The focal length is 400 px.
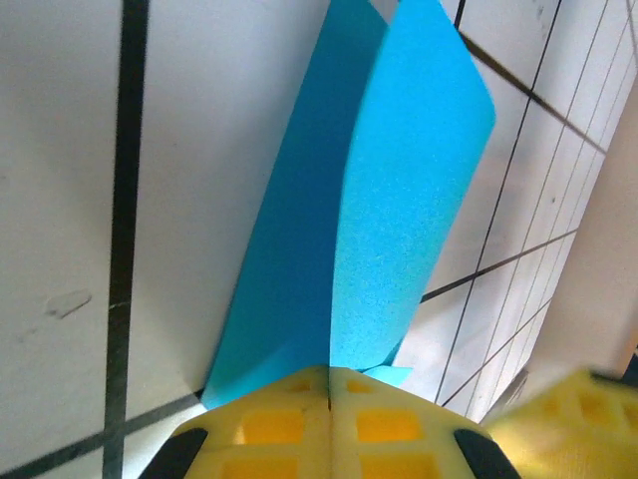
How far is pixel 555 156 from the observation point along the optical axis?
0.289m

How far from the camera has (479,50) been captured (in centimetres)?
14.1

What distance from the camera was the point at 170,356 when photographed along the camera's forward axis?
81 mm

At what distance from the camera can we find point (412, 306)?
0.156 meters

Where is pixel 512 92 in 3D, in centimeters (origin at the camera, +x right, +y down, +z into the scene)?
(9.0, -6.9, 18.0)

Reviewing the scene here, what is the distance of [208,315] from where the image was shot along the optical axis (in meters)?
0.086

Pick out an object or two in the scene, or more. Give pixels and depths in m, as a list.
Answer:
- paper (399, 190): 0.113 m

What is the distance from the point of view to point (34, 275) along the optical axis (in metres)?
0.057

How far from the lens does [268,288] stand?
0.093 meters

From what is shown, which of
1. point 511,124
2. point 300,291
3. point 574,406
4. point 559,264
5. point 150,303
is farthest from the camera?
point 559,264

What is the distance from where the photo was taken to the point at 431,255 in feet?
0.496

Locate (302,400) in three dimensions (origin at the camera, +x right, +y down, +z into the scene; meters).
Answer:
(-0.003, 0.029, 0.073)

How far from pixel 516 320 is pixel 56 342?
40.8 cm

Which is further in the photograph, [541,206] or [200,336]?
[541,206]

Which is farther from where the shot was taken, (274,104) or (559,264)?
(559,264)

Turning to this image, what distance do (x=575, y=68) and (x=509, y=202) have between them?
10.2cm

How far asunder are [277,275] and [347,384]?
0.029 m

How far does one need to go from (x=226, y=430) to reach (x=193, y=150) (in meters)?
0.048
